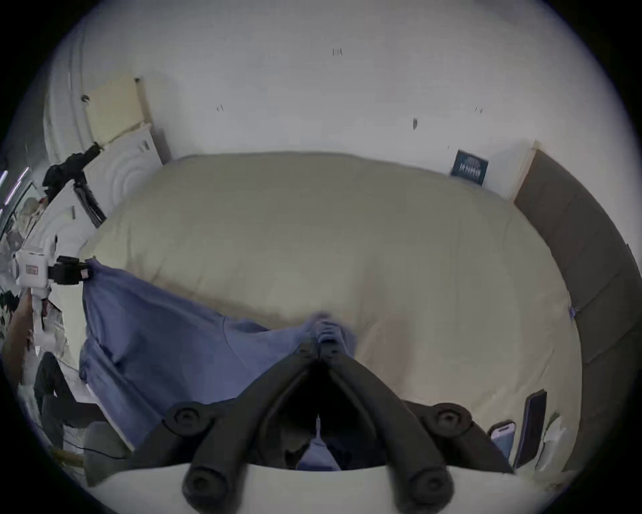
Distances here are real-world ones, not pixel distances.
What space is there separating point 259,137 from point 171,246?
73.6cm

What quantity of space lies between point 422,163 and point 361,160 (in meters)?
0.296

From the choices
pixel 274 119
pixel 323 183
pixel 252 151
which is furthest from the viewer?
pixel 252 151

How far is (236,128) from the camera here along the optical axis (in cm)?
80.6

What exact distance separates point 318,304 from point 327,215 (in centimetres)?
23.6

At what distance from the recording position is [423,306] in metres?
0.294

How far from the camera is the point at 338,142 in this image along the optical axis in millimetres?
772

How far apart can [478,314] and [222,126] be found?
1.308 metres

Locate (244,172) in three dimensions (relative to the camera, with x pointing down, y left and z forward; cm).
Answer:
(-33.5, 30.2, 66.3)

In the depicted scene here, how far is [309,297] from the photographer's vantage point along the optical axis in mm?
313

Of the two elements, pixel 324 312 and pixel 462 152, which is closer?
pixel 324 312

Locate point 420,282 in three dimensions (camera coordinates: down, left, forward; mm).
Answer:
(48, -186, 325)

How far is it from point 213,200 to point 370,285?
1.741ft

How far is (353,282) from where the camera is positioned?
331 mm

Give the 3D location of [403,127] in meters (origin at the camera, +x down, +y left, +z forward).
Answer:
(-0.552, -0.350, 0.637)

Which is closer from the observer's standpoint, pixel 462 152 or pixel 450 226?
pixel 450 226

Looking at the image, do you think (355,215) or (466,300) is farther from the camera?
(355,215)

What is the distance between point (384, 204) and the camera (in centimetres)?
49.2

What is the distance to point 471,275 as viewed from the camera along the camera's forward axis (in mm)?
327

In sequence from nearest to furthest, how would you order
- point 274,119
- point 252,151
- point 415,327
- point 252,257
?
point 415,327, point 252,257, point 274,119, point 252,151

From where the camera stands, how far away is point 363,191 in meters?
0.539

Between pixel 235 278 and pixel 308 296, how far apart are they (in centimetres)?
14.4

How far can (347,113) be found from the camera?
0.659m
